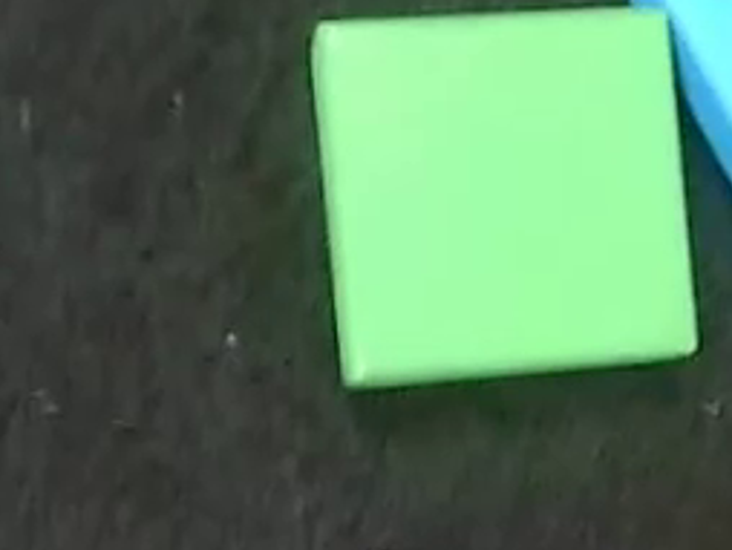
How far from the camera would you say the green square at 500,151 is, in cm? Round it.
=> About 13 cm from the camera.
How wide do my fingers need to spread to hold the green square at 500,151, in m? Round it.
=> Somewhere near 0.04 m.
